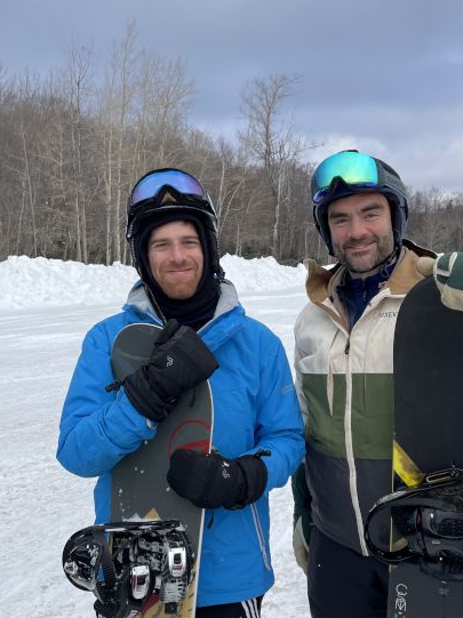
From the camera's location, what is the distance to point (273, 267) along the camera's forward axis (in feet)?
69.1

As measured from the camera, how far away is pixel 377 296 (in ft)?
6.10

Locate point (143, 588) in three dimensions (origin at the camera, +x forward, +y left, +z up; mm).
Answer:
(1564, 244, -778)

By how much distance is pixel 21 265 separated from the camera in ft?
56.0

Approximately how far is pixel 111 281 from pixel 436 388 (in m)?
16.6

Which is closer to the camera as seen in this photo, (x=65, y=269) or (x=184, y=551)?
(x=184, y=551)

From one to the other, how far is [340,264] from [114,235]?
2521 cm

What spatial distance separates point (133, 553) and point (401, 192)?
58.6 inches

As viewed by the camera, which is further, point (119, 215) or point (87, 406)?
point (119, 215)

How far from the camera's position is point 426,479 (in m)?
1.70

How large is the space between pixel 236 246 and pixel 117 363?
34.5 meters

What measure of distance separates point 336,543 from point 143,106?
92.3 feet

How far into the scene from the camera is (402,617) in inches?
67.4

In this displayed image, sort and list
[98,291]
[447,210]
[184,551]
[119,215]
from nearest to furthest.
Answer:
[184,551], [98,291], [119,215], [447,210]

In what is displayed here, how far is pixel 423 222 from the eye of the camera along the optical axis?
55.9 meters

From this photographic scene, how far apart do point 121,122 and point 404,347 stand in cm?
2742

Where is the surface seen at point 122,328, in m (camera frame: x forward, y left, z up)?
(1.88, 0.35, -0.06)

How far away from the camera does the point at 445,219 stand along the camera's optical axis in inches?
2259

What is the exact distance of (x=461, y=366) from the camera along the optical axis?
180 cm

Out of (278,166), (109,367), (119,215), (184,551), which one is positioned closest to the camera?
(184,551)

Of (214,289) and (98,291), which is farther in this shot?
(98,291)

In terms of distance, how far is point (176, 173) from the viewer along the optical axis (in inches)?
79.6

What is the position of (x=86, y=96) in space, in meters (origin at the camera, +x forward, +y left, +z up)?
(30.15, 7.18, 10.55)
